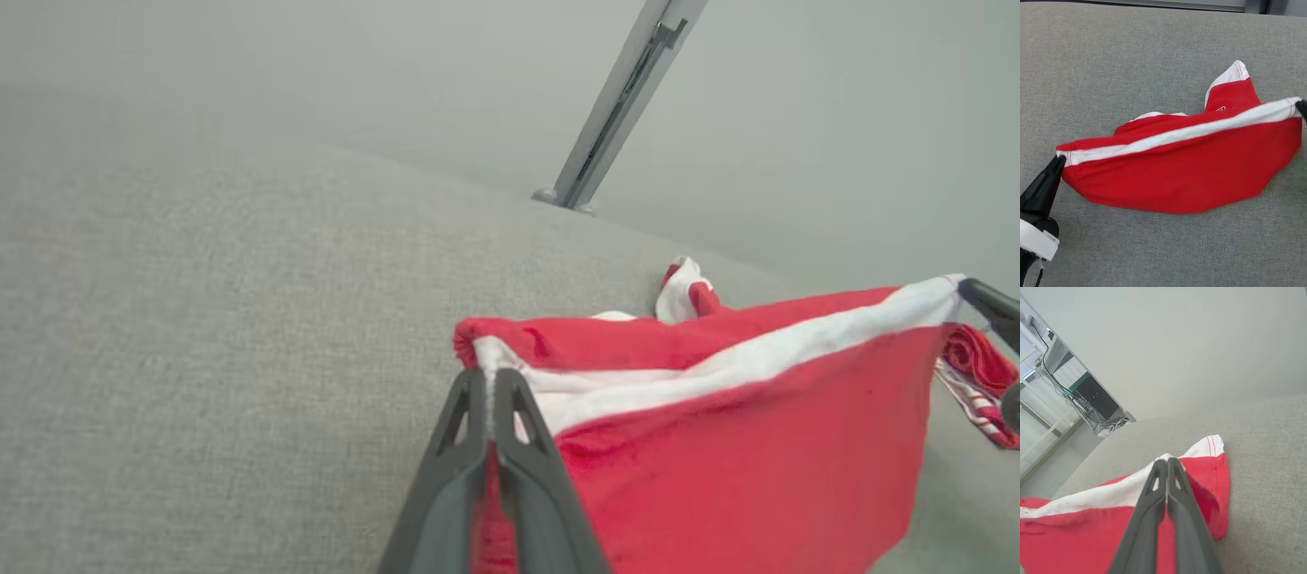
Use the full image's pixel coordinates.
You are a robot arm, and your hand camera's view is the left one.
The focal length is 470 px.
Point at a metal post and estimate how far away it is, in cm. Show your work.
Location: (614, 100)
Edge pixels: (606, 79), (648, 103)
Size in pixels = √((648 − 606)² + (103 − 79)²) = 48 px
Physical size ≈ 6.5 cm
Distance from the camera = focal length × physical size / size in pixels = 470 × 6.5 / 48 = 63.6 cm
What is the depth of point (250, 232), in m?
0.248
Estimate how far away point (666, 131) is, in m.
0.679
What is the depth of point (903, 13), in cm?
58.0
